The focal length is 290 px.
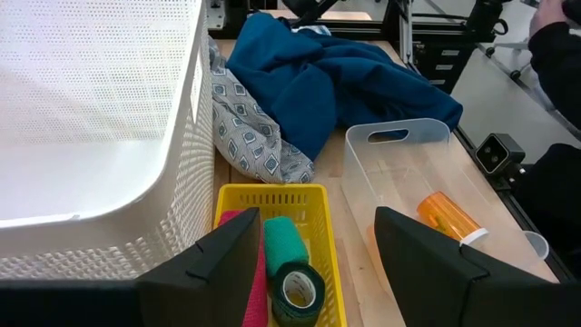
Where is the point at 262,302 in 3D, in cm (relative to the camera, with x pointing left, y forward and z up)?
(2.5, 24.5, -11.2)

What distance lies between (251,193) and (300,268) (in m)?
0.100

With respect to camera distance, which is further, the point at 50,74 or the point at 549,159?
the point at 549,159

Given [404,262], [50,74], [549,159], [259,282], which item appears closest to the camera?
[404,262]

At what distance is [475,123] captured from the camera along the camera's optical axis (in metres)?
2.114

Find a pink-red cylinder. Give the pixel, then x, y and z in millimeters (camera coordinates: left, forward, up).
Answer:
[258, 297], at (29, 243, -108)

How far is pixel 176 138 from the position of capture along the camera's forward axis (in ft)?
0.399

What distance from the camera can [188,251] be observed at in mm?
70

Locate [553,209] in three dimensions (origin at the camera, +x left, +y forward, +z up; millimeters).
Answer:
(-342, 382, -55)

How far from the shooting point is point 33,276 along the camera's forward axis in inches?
4.62

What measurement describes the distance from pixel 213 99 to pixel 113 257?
0.946 ft

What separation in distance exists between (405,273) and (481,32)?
2.917 feet

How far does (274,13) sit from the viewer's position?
799 millimetres

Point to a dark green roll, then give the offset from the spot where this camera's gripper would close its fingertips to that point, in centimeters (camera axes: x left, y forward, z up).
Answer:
[292,272], offset (1.0, 15.3, -7.4)

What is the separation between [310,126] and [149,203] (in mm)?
309

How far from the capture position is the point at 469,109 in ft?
7.301

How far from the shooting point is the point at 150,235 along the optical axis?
0.362 ft

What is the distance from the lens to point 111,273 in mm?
123
